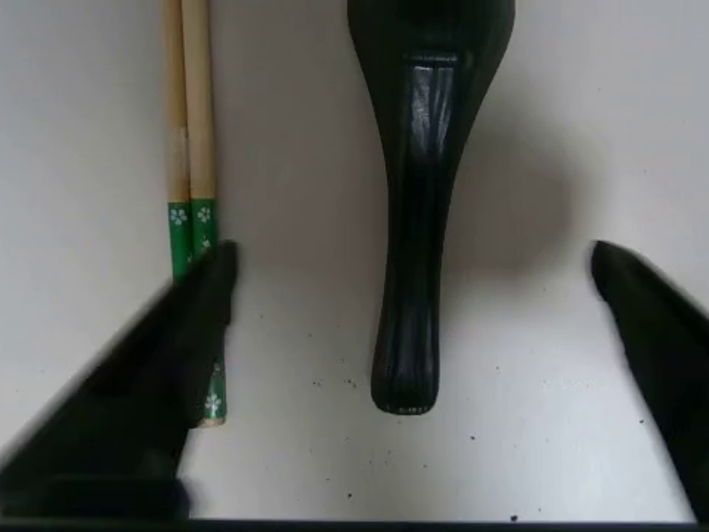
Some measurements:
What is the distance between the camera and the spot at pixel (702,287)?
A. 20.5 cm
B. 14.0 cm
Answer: B
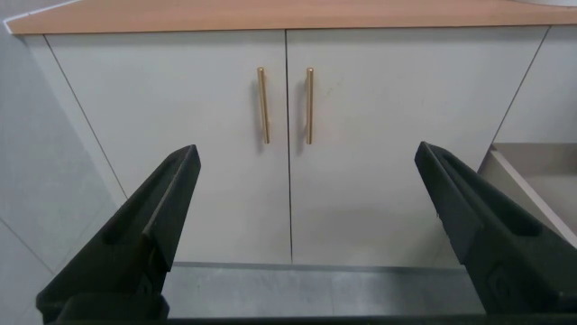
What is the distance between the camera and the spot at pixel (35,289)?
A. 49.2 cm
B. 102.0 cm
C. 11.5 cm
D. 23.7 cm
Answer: A
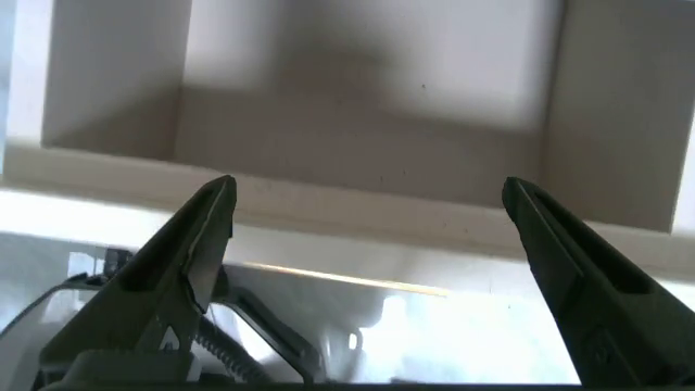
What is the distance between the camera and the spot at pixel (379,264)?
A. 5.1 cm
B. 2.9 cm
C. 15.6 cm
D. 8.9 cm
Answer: C
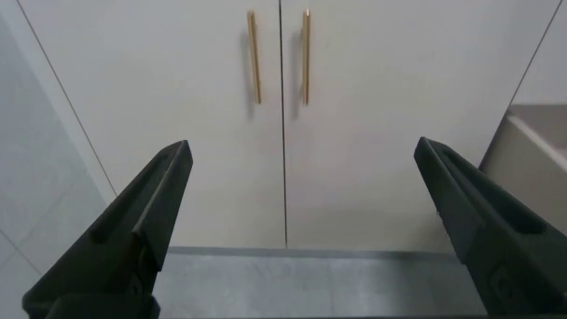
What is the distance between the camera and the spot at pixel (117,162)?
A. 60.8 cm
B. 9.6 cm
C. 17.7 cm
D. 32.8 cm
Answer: A
